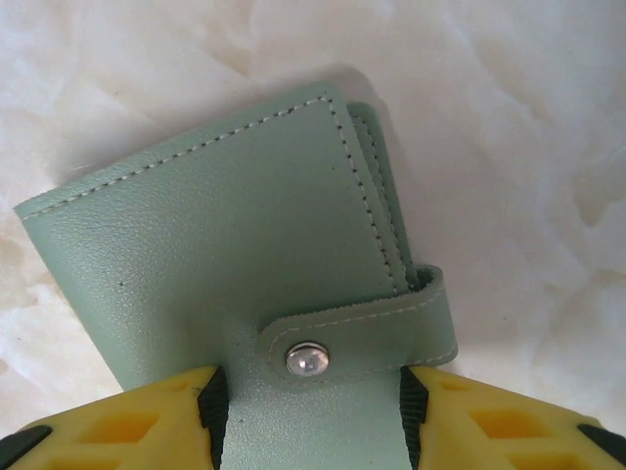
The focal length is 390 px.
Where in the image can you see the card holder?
column 225, row 235
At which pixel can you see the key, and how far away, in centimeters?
key not found
